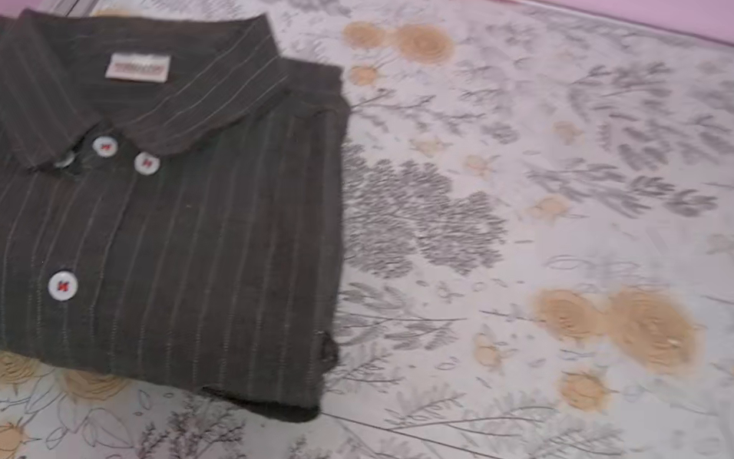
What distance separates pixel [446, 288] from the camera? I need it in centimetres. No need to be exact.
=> About 29 cm.
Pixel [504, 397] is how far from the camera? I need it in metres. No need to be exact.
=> About 0.27 m.
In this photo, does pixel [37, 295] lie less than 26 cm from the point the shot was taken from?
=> Yes.
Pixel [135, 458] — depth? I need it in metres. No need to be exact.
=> About 0.20 m.
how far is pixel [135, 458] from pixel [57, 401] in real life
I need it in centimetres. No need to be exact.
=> About 5 cm.
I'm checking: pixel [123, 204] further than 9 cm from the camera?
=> Yes.
